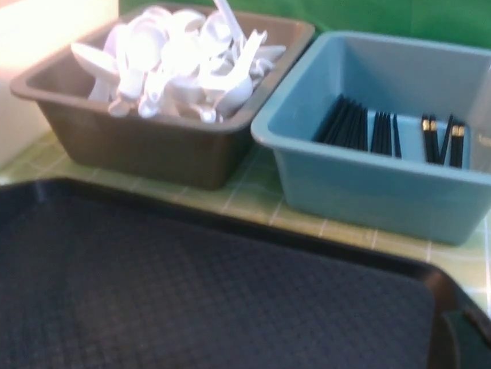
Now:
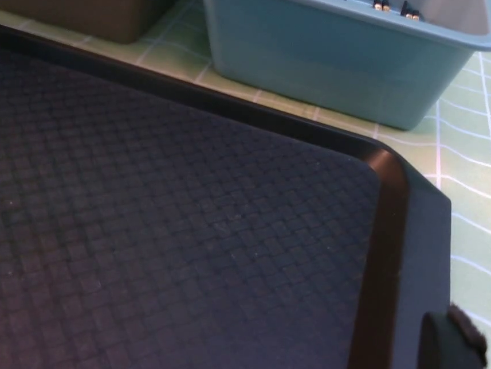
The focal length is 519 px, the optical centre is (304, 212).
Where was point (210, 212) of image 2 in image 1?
[291, 341]
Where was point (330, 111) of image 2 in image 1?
[388, 233]
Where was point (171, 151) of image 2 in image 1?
[257, 287]
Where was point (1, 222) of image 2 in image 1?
[135, 363]
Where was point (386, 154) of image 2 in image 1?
[438, 275]
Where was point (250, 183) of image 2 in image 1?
[323, 312]
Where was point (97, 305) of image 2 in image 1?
out of view
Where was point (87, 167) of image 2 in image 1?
[194, 309]
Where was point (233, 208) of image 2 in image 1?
[310, 336]
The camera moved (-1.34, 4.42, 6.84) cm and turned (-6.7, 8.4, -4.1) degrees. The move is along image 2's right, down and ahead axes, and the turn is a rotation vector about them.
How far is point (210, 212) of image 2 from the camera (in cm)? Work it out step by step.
Match in image 1: (291, 341)
Lens distortion: small
Corrected for the turn = (291, 341) rotated by (6.7, -8.4, 4.1) degrees = (208, 276)
Disparity in y = 276 - 212 = 64 px
Pixels from centre = 276 - 212 = 64 px
Depth = (focal length · move down - pixels from centre · move ahead) / disparity = (519 · 4.42 - 64 · 6.84) / 64 = (2293.98 - 437.76) / 64 = 1856.22 / 64 = 29.0 cm
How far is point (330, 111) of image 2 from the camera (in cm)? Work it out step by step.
Match in image 1: (388, 233)
Lens distortion: small
Corrected for the turn = (388, 233) rotated by (6.7, -8.4, 4.1) degrees = (312, 175)
Disparity in y = 175 - 111 = 64 px
Pixels from centre = 175 - 212 = -37 px
Depth = (focal length · move down - pixels from centre · move ahead) / disparity = (519 · 4.42 - (-37) · 6.84) / 64 = (2293.98 - (-253.08)) / 64 = 2547.06 / 64 = 39.8 cm
